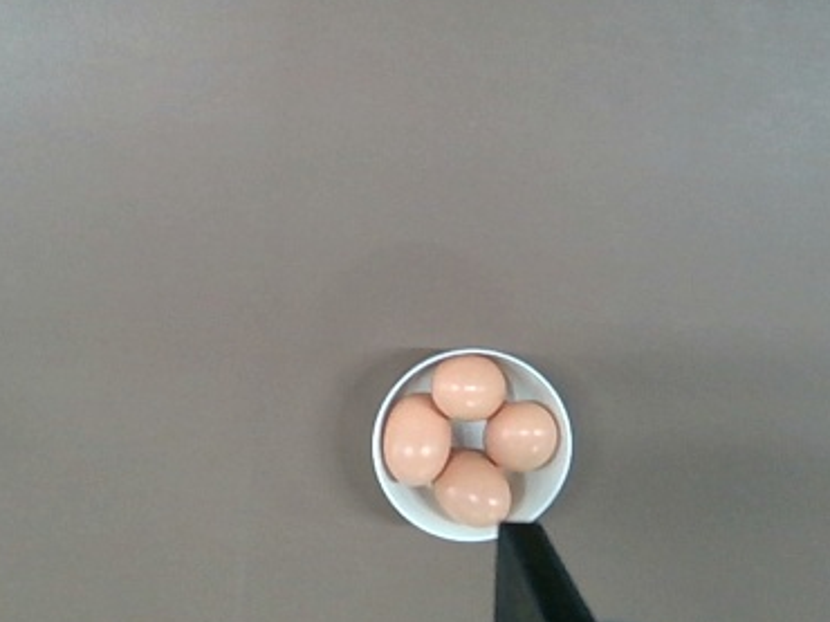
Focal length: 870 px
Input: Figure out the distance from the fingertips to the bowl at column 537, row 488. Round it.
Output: 16 in
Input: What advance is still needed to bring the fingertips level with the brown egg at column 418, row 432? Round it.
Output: 14 in
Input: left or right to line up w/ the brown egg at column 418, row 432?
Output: Right
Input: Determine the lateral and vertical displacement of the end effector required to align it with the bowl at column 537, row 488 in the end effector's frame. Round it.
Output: 6 in right / 6 in down
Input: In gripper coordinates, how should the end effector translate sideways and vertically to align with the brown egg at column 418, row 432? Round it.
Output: 3 in right / 4 in down
